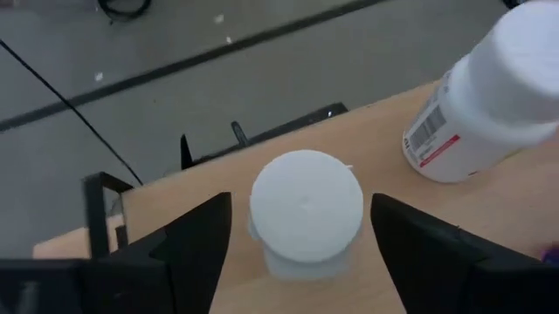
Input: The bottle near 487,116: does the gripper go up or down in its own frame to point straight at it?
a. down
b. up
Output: b. up
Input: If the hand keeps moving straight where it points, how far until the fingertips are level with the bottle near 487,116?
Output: 2.0 cm
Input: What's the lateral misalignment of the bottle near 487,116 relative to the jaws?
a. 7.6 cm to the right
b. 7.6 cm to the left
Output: a. 7.6 cm to the right
